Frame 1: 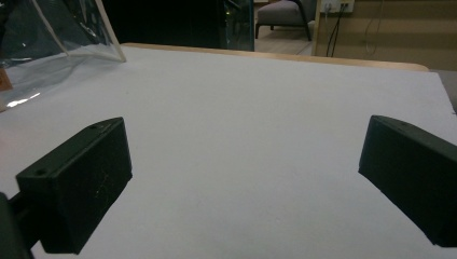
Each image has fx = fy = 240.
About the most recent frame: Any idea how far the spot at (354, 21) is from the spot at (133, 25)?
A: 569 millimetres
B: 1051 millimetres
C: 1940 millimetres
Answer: B
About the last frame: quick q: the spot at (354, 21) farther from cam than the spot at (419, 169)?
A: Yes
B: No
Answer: A
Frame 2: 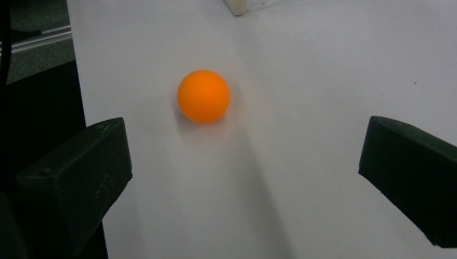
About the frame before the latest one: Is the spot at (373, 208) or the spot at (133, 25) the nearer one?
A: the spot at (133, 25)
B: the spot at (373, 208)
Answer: B
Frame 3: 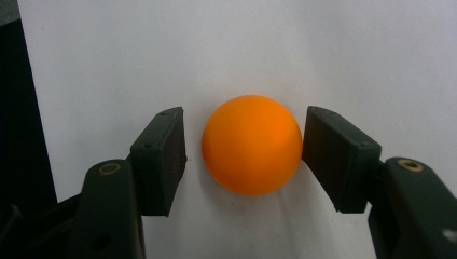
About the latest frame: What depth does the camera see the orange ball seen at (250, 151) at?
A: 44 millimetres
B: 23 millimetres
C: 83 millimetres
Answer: C
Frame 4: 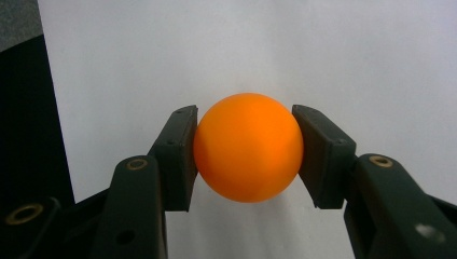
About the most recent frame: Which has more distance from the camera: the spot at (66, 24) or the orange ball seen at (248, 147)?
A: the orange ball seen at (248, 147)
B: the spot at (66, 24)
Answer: B
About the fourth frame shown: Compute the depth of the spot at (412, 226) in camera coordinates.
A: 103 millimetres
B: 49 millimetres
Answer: B
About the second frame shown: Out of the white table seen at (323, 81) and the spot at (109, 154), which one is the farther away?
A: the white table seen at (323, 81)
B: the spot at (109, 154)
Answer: A
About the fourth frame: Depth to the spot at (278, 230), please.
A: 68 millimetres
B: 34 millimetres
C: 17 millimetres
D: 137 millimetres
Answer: D
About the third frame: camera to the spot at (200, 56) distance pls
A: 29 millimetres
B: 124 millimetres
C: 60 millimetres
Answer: B
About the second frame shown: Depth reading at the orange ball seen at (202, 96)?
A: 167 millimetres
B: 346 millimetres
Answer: A
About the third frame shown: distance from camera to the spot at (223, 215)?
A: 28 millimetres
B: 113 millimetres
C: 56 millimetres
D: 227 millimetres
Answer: B
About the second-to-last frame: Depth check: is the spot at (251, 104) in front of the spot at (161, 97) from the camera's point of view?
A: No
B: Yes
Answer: B
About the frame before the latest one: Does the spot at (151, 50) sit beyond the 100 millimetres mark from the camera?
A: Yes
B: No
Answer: A
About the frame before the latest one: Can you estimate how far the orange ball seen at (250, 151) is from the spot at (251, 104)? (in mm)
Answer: 18 millimetres
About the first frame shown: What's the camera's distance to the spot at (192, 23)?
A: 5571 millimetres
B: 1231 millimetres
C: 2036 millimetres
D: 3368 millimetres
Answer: B
